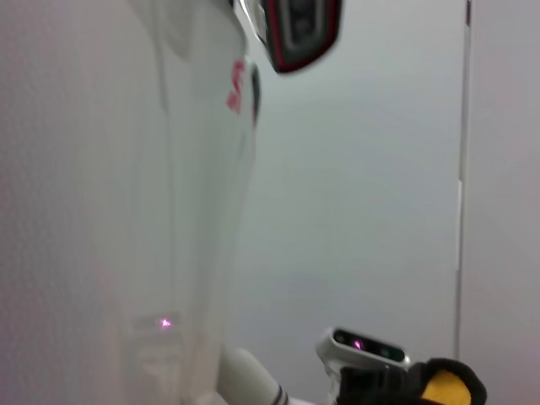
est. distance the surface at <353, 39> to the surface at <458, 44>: 16.4 centimetres.
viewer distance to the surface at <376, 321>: 80.8 centimetres.
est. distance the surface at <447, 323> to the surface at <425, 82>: 38.0 centimetres.
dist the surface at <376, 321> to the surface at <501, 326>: 18.5 centimetres.
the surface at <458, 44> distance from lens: 81.3 centimetres.
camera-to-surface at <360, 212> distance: 82.5 centimetres.
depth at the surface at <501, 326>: 78.0 centimetres.
